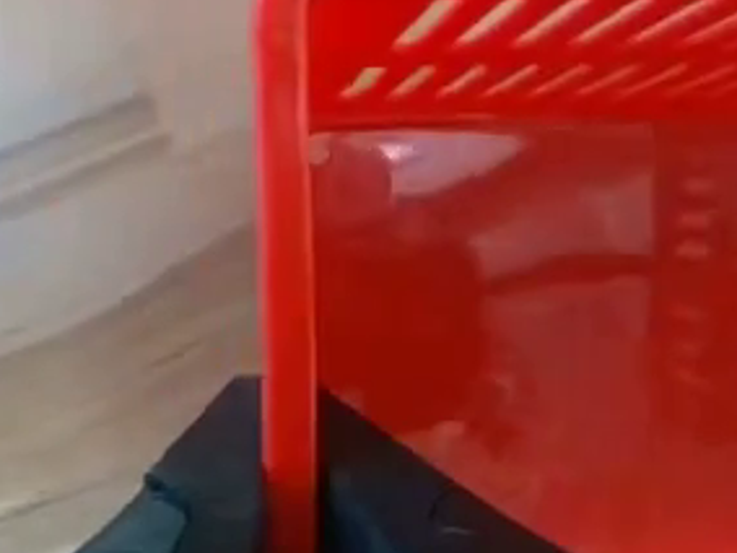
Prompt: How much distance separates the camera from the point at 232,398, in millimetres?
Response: around 98 millimetres

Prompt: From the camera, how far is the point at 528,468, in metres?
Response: around 0.149 metres

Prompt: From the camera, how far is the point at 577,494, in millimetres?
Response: around 152 millimetres

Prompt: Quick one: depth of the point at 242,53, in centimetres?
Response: around 13.6 centimetres

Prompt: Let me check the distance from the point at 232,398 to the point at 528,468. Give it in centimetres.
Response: around 6.9 centimetres

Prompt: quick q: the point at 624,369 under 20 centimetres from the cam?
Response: yes

